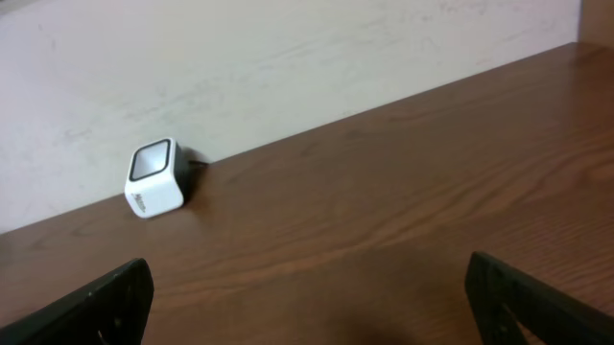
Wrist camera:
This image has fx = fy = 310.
For the surface at [517, 34] versus the surface at [565, 179], the deeper object is the surface at [517, 34].
From the lens, the surface at [459, 52] is about 53.7 cm away.
Looking through the camera, the surface at [343, 35] is about 51.1 cm away.
A straight line from the surface at [459, 52] to the surface at [517, 34] would be 10.1 cm long.
Along the camera's viewing axis, the surface at [364, 36] is 51.4 cm out.
The vector from the surface at [364, 36] to the surface at [104, 240] has a length of 53.9 cm.
